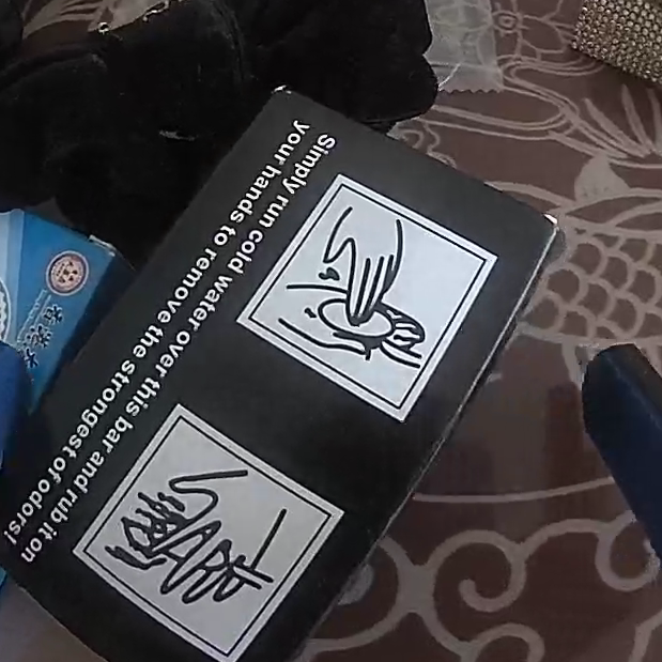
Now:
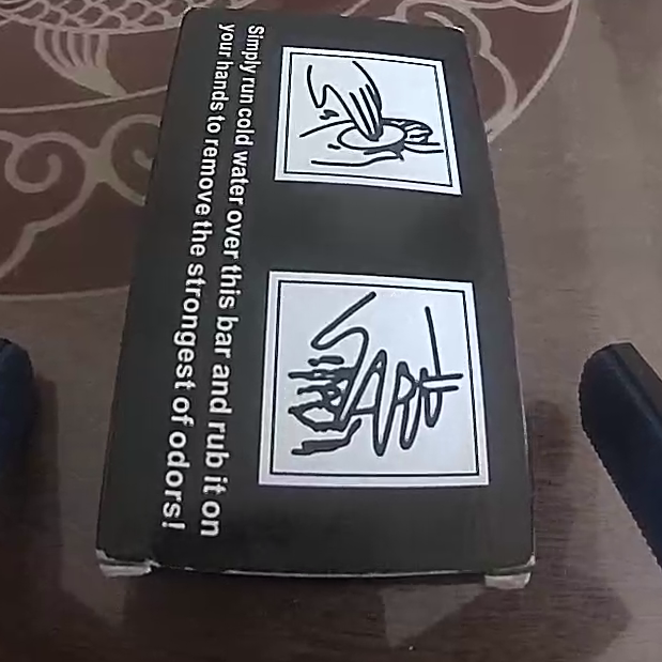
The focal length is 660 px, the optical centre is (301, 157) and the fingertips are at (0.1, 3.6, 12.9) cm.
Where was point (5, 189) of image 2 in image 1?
[603, 591]
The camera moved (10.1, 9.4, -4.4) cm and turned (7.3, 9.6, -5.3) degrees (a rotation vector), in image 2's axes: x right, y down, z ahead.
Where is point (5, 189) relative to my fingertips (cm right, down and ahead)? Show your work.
In image 1: (603, 591)
Lens distortion: too large to triangulate
Depth ≈ 13.7 cm
Right of the camera ≈ -6.6 cm
Down from the camera ≈ 0.7 cm
Offset = (right, down, depth) − fingertips = (-6.6, 0.7, 13.7) − (0.1, 3.6, 12.9) = (-6.7, -2.9, 0.8) cm
Between the fingers? no
